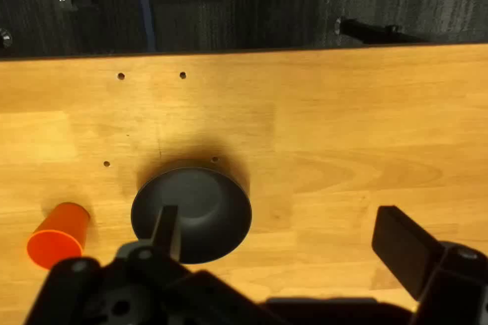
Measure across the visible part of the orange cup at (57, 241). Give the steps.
Actual size ~ 10.2 cm
Edge pixels: (38, 265), (85, 210)
Size in the image = sqrt((85 - 38)**2 + (265 - 210)**2) = 72 px
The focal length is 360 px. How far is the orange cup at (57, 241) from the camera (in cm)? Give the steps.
Distance from the camera = focal length * actual size / size in the image = 360 * 10.2 / 72 = 51.0 cm
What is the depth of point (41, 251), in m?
0.53
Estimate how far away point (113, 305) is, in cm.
11.2
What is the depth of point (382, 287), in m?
0.69
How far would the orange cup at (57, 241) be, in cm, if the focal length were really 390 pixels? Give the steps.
Distance from the camera = focal length * actual size / size in the image = 390 * 10.2 / 72 = 55.2 cm
